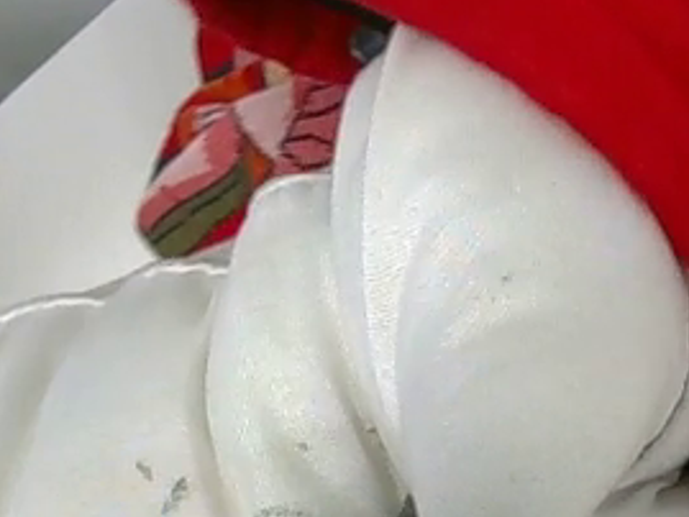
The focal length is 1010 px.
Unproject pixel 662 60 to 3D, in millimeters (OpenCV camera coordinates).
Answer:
(46, -29, 146)

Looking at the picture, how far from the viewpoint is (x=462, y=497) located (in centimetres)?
11.4

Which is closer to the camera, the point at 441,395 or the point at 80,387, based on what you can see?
the point at 441,395

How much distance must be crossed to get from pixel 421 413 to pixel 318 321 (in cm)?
3.5

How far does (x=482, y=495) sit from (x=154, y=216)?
1.006 feet

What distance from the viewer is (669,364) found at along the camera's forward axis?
0.428ft

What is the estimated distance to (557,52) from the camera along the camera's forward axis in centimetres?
14.2

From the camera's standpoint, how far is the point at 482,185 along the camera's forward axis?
136 millimetres

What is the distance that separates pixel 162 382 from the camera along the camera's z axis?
0.168 meters

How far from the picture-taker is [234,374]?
0.512 ft

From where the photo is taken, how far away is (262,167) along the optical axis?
0.378 meters

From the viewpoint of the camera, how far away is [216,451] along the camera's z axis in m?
0.153

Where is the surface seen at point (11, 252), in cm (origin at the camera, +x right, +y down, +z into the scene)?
(-19.2, -0.1, 61.6)

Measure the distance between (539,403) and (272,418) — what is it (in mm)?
46

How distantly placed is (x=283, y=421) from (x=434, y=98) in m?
0.052

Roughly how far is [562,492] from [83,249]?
1.616 ft

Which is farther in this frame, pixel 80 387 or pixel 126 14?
pixel 126 14

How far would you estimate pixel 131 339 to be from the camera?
0.593 ft

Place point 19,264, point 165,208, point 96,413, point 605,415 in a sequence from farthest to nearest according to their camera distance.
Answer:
1. point 19,264
2. point 165,208
3. point 96,413
4. point 605,415

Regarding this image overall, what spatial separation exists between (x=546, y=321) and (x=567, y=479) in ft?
0.068

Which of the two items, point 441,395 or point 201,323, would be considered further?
point 201,323

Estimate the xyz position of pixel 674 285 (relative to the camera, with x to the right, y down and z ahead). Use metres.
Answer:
(0.045, 0.004, 0.135)

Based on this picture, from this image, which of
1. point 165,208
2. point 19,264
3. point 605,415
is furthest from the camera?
point 19,264
